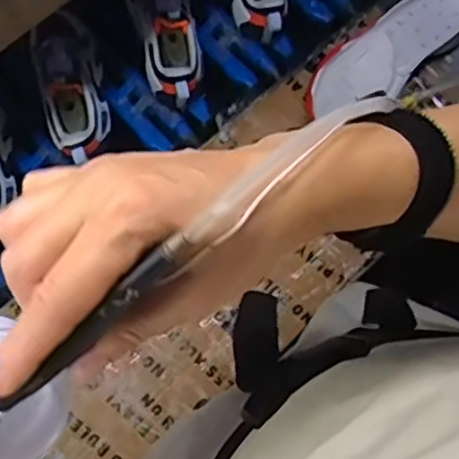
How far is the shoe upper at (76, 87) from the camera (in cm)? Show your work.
Edges: (55, 12), (89, 159)
Actual size ≈ 17.7 cm
Size in the image = √((89 − 55)² + (159 − 12)²) = 151 px
Focal length ≈ 650 px
Depth = focal length × actual size / size in the image = 650 × 17.7 / 151 = 76.2 cm
